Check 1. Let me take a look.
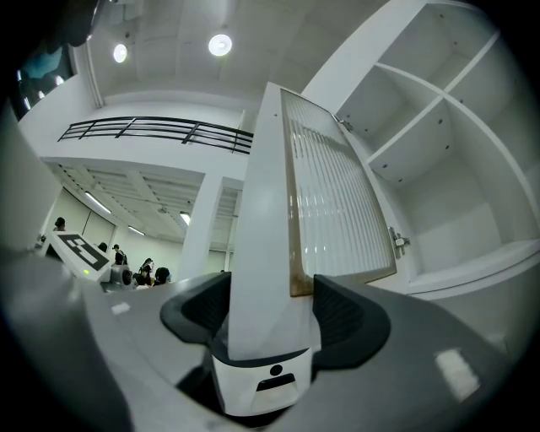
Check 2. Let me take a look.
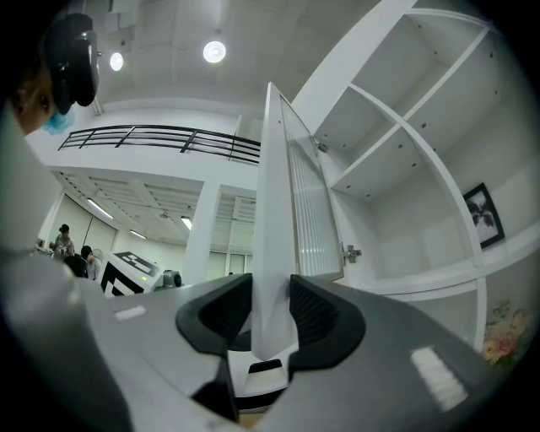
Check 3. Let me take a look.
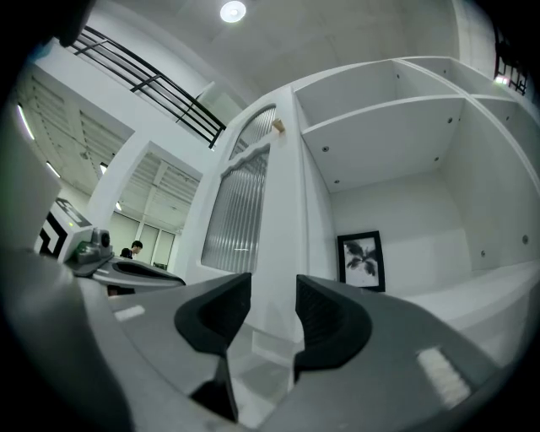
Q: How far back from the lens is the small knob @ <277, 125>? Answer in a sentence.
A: The scene depth at the small knob @ <277, 125> is 0.22 m.
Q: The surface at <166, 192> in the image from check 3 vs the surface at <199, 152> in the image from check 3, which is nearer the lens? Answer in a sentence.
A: Of the two, the surface at <166, 192> in the image from check 3 and the surface at <199, 152> in the image from check 3, the one nearest the camera is the surface at <199, 152> in the image from check 3.
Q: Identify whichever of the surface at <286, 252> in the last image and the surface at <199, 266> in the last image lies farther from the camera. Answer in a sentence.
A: Checking the surface at <286, 252> in the last image against the surface at <199, 266> in the last image, the farther from the camera turns out to be the surface at <199, 266> in the last image.
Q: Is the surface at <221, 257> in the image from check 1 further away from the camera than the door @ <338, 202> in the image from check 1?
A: Yes.
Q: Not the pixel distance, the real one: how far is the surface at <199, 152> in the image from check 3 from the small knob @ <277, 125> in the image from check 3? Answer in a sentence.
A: distance from the surface at <199, 152> in the image from check 3 to the small knob @ <277, 125> in the image from check 3 is roughly 1.70 m
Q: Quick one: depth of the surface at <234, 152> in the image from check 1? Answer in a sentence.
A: The z-distance from the camera to the surface at <234, 152> in the image from check 1 is 1.91 m.
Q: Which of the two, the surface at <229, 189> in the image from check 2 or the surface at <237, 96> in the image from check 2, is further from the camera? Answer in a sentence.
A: Between the surface at <229, 189> in the image from check 2 and the surface at <237, 96> in the image from check 2, the one lying at greater depth is the surface at <237, 96> in the image from check 2.
